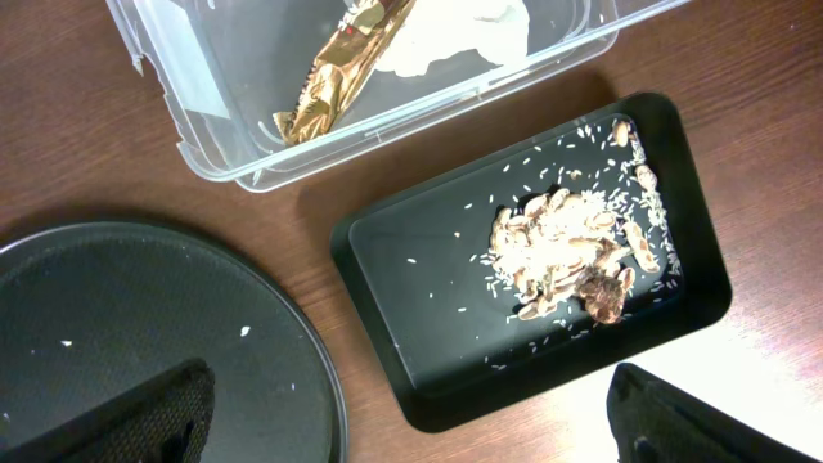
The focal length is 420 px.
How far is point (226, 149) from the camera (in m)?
0.273
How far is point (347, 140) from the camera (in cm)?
32.9
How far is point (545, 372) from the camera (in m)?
0.340
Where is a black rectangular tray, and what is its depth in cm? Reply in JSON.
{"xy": [470, 360], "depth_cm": 35.7}
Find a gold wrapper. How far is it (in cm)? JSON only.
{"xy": [347, 58], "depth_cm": 28.3}
